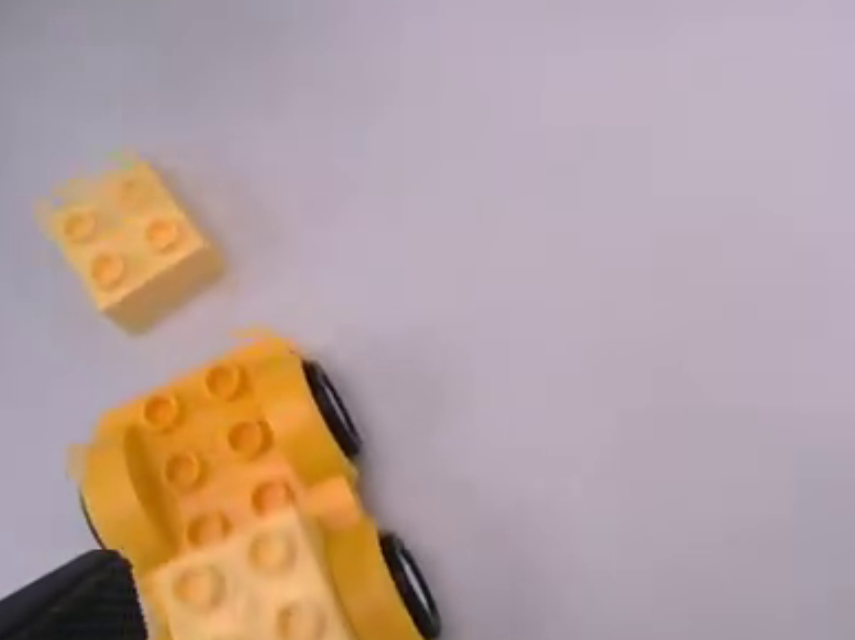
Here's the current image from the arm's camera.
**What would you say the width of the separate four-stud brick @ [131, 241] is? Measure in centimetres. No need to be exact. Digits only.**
3

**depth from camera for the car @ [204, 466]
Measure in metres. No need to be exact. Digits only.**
0.20

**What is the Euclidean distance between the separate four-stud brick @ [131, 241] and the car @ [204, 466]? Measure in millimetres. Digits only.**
67

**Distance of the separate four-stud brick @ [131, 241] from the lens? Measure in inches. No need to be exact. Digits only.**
9

